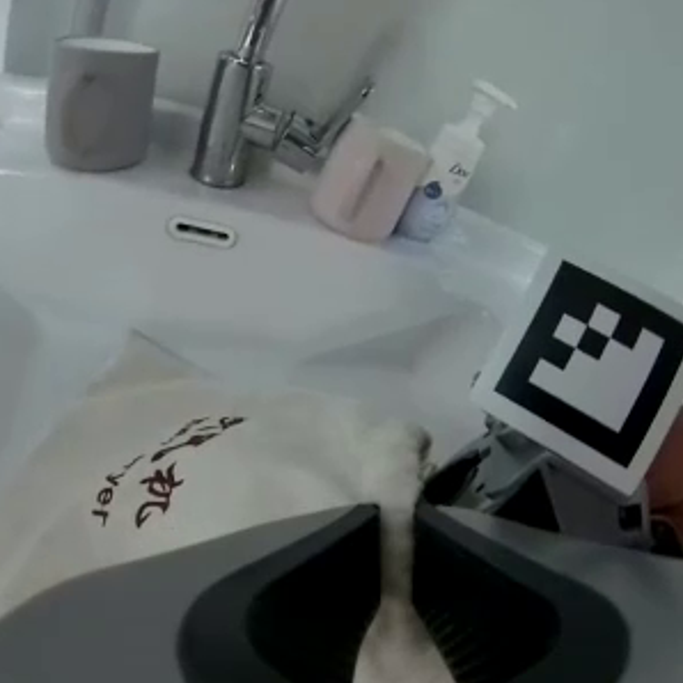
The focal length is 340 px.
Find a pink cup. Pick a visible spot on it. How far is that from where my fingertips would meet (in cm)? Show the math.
Where the fingertips would meet: pixel (415, 497), depth ≈ 11.0 cm
Pink cup: pixel (363, 182), depth ≈ 26.1 cm
Ahead = object depth − fingertip depth = 26.1 − 11.0 = 15.1 cm
Right of the fingertips ≈ -3.0 cm
Down from the fingertips ≈ -17.8 cm
Total distance = √(ahead² + right² + down²) = √(15.1² + (-3.0)² + (-17.8)²) = 23.5 cm
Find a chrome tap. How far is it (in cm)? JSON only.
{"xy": [225, 124], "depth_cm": 23.5}
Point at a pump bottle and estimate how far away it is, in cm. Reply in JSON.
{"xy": [450, 168], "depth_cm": 30.6}
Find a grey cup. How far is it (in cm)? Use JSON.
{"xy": [101, 104], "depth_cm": 17.1}
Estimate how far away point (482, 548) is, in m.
0.074
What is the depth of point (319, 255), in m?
0.297
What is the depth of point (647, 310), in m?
0.092
